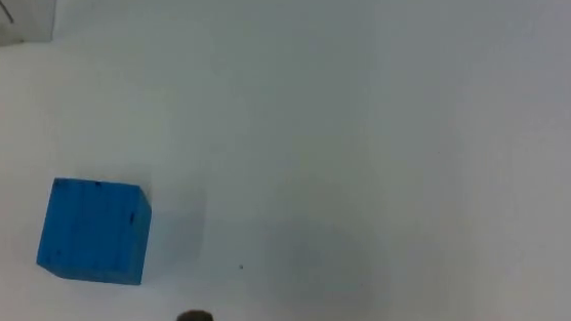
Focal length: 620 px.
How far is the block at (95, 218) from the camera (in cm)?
37.6
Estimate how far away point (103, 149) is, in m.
0.419
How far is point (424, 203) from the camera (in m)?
0.399
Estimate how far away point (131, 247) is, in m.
0.347
